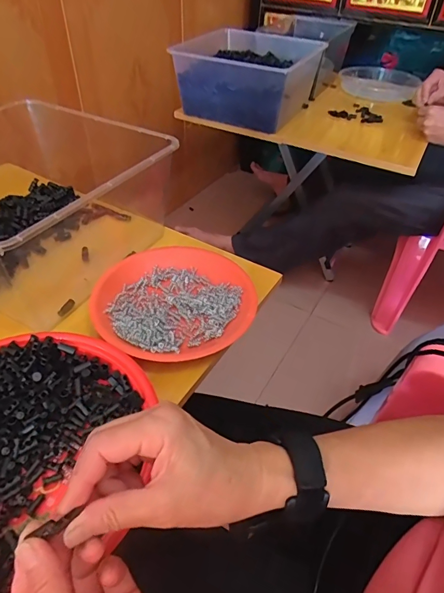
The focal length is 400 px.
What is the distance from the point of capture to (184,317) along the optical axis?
0.484 meters

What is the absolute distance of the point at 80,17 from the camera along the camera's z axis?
0.986m

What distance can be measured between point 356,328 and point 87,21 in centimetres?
110.8

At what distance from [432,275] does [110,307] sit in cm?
121.9

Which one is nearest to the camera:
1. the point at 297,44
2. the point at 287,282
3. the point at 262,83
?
the point at 262,83

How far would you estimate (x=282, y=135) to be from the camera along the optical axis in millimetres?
939

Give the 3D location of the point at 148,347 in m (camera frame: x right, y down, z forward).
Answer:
(-0.081, 0.056, 0.431)

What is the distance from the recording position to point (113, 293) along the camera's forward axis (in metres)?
0.499

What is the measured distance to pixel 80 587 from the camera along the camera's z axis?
0.823 feet

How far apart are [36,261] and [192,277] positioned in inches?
8.58

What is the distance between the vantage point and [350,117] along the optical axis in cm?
103.4

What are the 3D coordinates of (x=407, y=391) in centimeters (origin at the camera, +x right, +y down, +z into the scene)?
(22.4, 11.4, 47.6)

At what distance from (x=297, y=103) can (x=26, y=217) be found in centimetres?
79.2

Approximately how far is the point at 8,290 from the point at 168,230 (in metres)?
0.240

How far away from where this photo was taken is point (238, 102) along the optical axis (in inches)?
35.51

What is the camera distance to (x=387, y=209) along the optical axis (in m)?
0.954

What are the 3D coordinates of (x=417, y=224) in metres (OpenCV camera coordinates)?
(0.477, -0.175, 0.963)

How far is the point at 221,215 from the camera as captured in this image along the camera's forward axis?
1701 mm

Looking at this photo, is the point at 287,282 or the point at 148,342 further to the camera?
the point at 287,282

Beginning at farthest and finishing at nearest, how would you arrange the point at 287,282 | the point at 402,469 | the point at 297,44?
the point at 287,282 → the point at 297,44 → the point at 402,469

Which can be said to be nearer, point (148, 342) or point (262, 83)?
point (148, 342)

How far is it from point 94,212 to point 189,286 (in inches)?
9.34

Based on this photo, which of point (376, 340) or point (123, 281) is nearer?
point (123, 281)
